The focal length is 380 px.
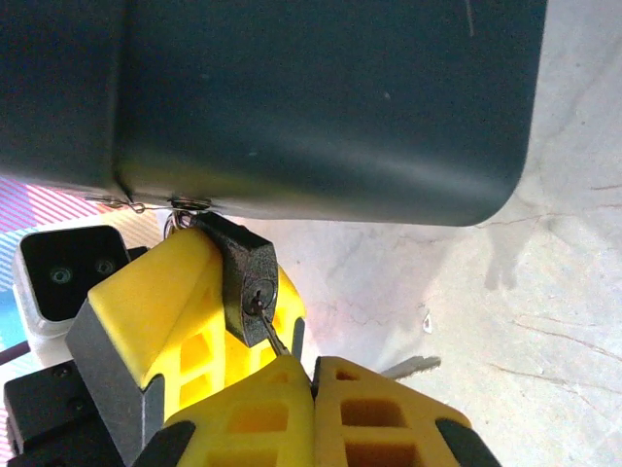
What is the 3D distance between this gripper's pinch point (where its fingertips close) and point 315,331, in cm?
19.8

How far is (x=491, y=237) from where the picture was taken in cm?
12.0

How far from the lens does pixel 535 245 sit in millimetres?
107

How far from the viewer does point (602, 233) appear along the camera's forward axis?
0.09 meters

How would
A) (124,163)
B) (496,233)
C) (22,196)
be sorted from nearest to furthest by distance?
(124,163), (496,233), (22,196)

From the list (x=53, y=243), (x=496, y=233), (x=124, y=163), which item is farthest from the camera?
(x=53, y=243)

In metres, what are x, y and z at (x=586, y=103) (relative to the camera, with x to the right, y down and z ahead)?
(0.065, -0.030, 0.087)

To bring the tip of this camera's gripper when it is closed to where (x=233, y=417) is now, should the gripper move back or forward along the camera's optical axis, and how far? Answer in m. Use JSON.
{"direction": "back", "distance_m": 0.024}

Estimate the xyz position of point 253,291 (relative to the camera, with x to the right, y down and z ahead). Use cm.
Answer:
(-1.5, 1.6, 11.1)

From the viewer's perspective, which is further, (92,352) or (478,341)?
(478,341)

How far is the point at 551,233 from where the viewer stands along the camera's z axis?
0.10 metres

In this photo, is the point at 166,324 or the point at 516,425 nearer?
the point at 166,324

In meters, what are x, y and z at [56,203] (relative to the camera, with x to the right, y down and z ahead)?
(-0.400, -0.050, 0.607)

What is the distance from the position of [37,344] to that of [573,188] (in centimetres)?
20.1

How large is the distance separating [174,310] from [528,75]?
10.7 cm

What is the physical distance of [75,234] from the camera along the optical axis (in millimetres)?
180

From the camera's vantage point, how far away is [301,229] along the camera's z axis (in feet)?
0.87

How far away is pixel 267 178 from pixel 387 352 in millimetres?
148

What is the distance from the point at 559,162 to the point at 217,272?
95 millimetres

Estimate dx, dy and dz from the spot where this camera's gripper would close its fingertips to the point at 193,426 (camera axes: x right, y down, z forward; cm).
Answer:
(-2.0, -0.4, -3.1)

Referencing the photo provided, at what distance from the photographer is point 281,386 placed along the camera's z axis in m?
0.07

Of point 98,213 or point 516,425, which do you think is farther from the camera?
point 98,213

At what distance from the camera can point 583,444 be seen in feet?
0.35

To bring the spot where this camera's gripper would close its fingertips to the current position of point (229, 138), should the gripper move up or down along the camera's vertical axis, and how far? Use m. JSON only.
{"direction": "up", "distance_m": 0.052}

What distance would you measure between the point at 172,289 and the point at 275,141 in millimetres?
54

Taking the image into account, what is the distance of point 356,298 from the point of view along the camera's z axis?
21.4 centimetres

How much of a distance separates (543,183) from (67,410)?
164mm
